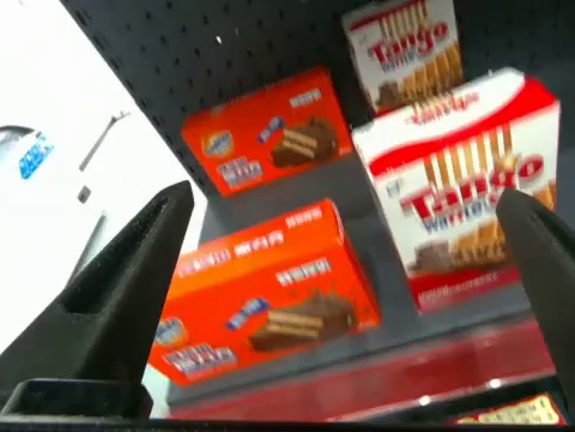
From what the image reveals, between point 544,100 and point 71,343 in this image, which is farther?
point 544,100

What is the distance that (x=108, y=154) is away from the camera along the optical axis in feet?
12.113

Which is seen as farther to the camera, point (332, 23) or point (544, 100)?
point (332, 23)

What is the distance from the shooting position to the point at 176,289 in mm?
256

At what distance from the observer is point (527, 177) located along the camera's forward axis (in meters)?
0.203

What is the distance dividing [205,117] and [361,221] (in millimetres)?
214

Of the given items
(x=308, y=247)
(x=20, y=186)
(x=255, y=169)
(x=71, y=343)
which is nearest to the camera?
(x=71, y=343)

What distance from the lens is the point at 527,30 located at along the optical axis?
41.2 cm

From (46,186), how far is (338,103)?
9.105ft

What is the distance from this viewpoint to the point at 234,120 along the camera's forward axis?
1.422ft

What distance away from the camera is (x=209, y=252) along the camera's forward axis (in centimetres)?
26.7

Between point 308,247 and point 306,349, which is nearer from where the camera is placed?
point 308,247

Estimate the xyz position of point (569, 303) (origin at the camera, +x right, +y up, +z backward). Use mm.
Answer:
(66, -20, -86)

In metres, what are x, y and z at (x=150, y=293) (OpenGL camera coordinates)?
(-0.034, -0.019, -0.098)

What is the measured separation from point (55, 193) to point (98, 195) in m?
0.381

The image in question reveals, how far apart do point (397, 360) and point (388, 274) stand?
73mm

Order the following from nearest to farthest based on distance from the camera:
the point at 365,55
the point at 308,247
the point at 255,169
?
the point at 308,247
the point at 365,55
the point at 255,169

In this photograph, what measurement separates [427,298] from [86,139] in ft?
12.483

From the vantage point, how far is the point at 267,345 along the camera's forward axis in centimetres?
29.1

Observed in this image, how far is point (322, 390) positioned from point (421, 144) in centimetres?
18.7

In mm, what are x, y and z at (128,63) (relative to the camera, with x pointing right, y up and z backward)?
(-167, 162, -426)

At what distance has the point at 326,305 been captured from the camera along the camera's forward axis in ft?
0.867

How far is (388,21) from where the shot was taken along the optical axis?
13.78 inches
